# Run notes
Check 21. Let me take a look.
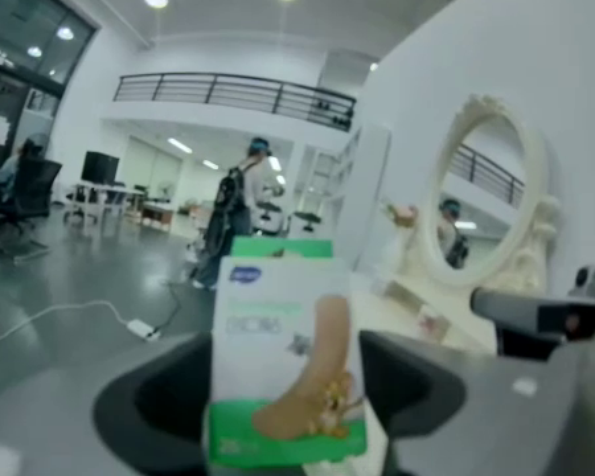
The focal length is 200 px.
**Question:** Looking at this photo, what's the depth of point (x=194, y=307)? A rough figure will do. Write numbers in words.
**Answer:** Five feet

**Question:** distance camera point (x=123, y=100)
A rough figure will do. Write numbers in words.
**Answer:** Ten feet

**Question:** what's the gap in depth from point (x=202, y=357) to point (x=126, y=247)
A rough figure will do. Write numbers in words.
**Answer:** Seven feet

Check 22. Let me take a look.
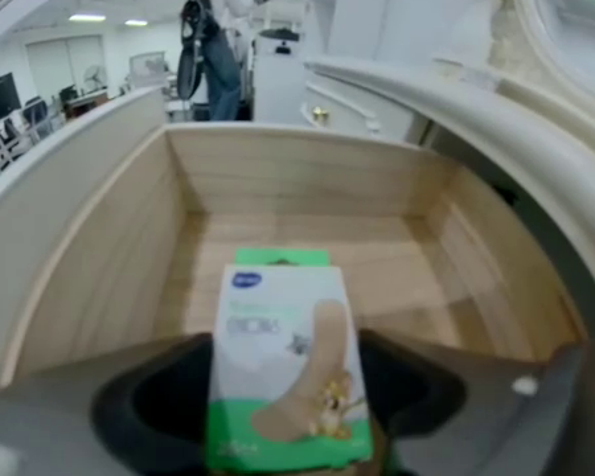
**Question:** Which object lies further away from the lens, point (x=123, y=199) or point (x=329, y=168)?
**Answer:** Point (x=329, y=168)

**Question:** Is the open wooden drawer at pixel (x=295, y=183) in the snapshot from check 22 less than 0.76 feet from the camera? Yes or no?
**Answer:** Yes

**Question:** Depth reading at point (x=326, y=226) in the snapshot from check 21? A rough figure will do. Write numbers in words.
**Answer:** Seven feet

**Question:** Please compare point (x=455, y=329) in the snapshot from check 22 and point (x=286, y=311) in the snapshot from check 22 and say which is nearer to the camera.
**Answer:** Point (x=286, y=311) in the snapshot from check 22

